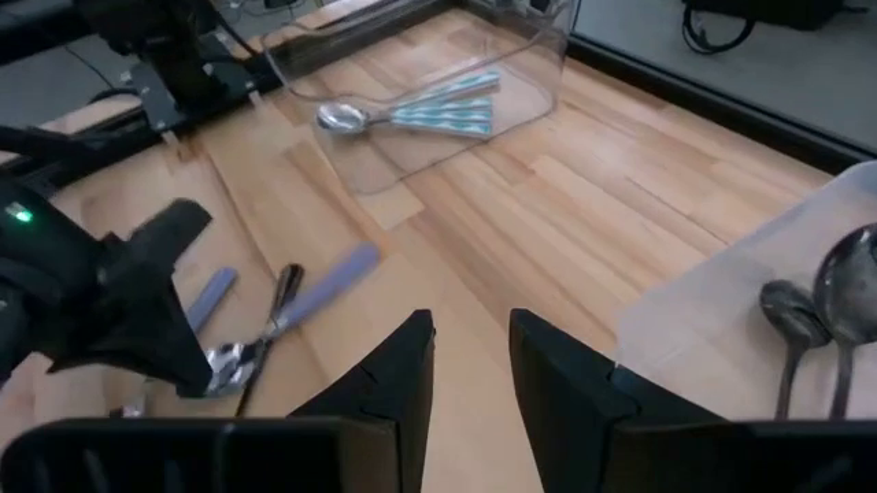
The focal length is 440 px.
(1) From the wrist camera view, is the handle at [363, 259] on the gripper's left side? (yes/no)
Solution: Yes.
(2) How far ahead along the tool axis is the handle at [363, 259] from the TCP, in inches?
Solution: 9.3 in.
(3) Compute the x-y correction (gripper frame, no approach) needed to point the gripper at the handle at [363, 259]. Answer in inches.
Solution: 2.7 in to the left and 3.1 in down.
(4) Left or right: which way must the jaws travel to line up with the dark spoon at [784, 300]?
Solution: Right.
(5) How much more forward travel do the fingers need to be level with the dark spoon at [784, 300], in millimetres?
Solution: 141 mm.
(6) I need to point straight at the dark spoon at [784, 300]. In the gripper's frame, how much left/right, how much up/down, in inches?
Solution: 7.9 in to the right and 2.6 in down.
